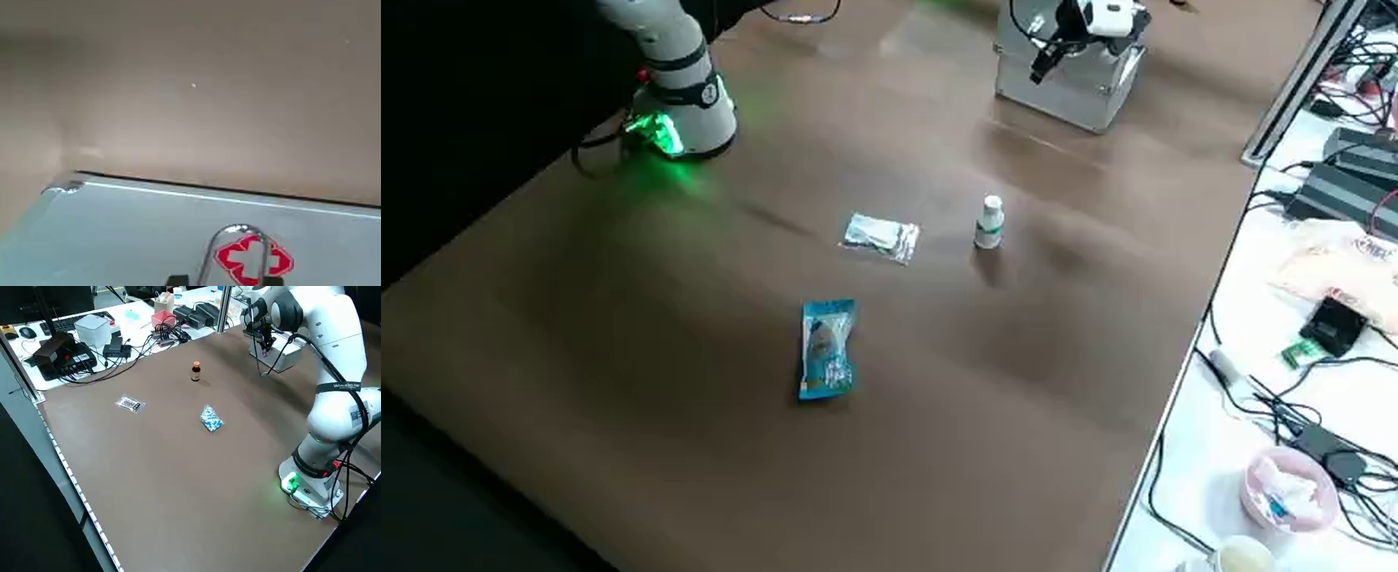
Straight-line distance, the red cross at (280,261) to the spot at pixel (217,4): twelve centimetres.
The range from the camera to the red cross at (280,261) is nineteen centimetres.
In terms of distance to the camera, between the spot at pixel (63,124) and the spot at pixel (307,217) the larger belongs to the spot at pixel (63,124).
